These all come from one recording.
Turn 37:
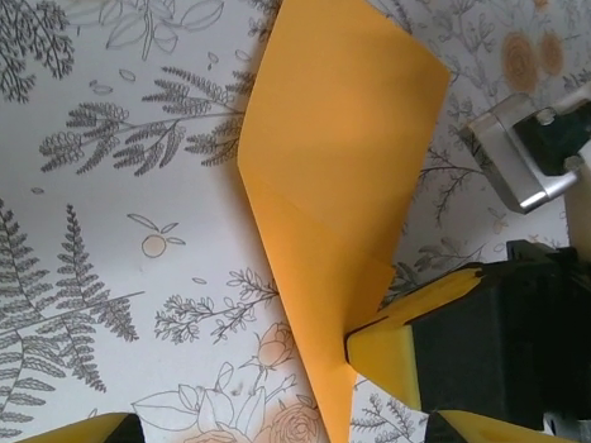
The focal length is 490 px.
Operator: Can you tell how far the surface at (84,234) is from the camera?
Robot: I'd estimate 6.2 inches.
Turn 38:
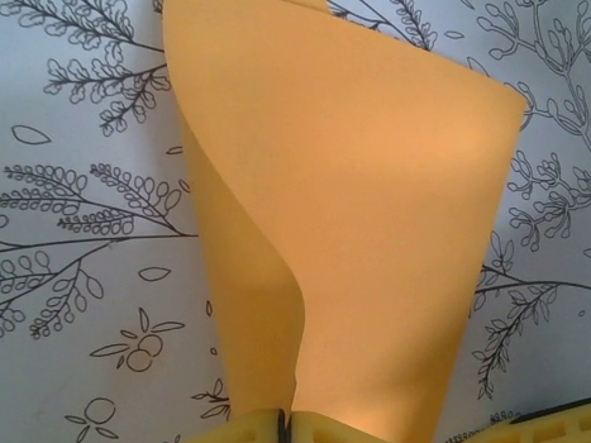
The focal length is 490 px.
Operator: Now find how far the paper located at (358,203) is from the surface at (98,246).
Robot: Around 2.4 inches.
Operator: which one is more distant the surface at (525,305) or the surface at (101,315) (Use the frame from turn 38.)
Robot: My answer is the surface at (525,305).
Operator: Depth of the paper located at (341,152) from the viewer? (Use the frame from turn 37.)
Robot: About 8.7 inches from the camera.
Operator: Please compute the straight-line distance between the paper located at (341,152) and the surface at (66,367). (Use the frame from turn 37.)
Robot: Best guess: 5.5 inches.
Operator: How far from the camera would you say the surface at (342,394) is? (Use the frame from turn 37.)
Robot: Approximately 8.4 inches.
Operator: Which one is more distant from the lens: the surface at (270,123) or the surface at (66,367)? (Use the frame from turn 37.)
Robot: The surface at (270,123), I'd say.
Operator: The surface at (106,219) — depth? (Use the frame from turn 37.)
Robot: The camera is 6.3 inches from the surface at (106,219).
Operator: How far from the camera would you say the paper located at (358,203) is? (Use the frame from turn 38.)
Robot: Its depth is about 4.8 inches.
